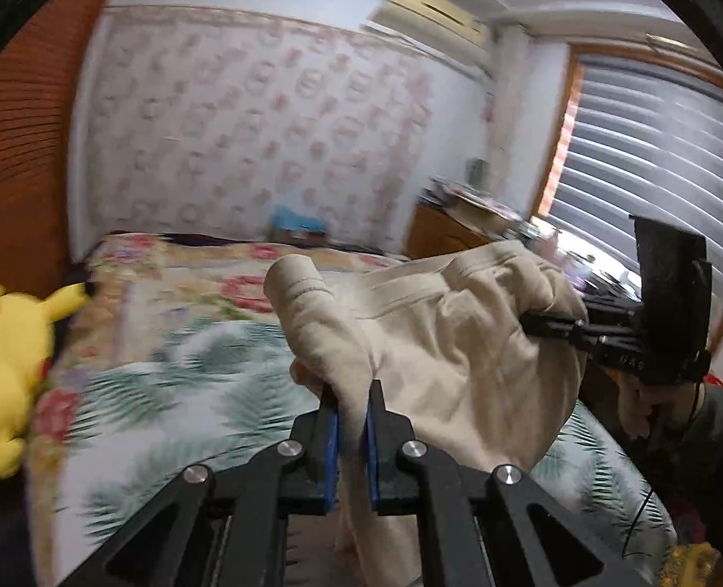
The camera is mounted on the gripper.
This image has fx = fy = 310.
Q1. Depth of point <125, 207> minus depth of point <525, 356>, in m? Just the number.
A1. 1.22

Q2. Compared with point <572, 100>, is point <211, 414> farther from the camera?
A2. no

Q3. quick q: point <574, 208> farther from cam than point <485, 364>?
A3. yes

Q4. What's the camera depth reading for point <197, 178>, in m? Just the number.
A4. 1.58

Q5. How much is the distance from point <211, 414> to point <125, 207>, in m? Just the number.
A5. 1.89

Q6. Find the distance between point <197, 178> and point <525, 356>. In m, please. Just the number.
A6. 1.92

